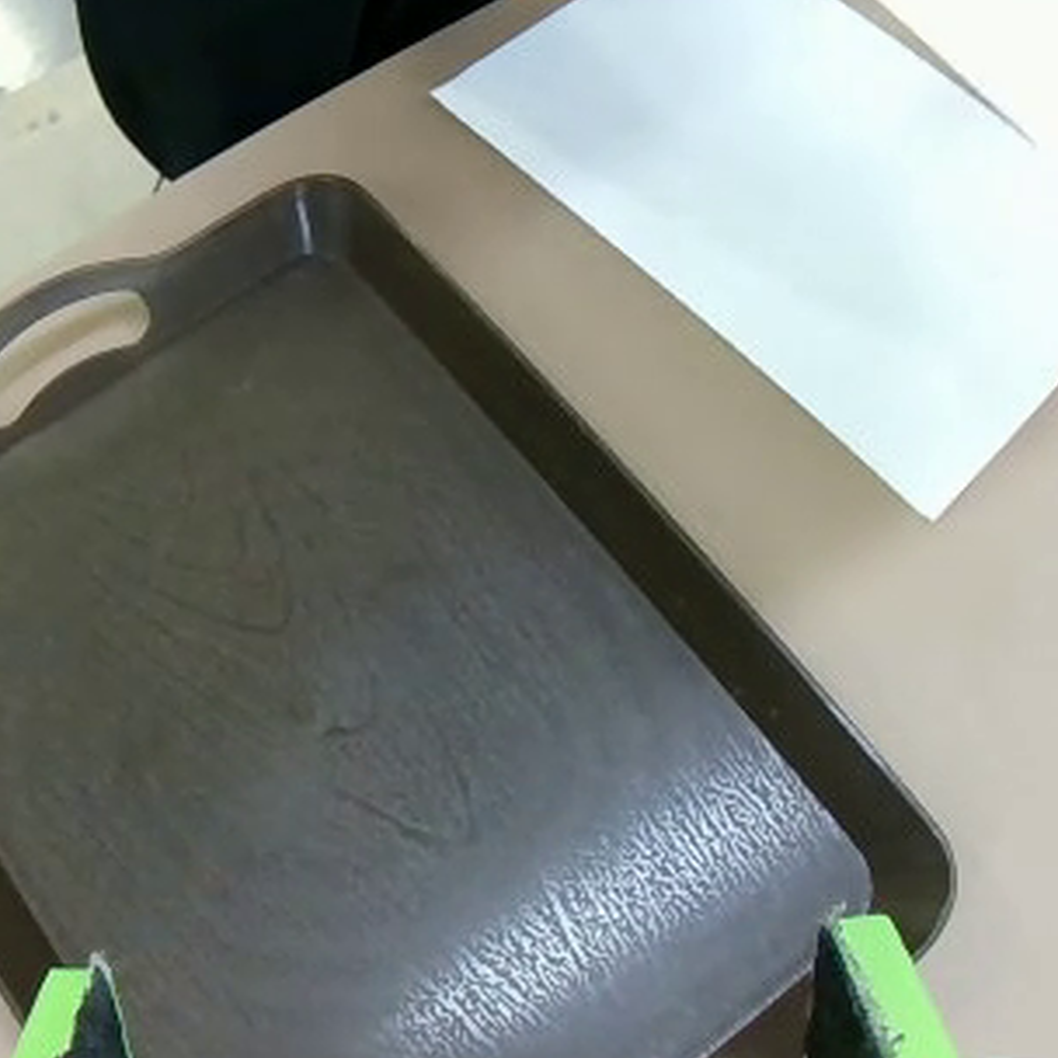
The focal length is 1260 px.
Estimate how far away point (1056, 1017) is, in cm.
39.9
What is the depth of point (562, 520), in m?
0.48
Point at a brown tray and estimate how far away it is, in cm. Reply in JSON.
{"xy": [280, 673], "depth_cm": 46.1}
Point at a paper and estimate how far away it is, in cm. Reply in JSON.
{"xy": [830, 203], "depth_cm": 53.5}
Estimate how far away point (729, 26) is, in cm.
57.9
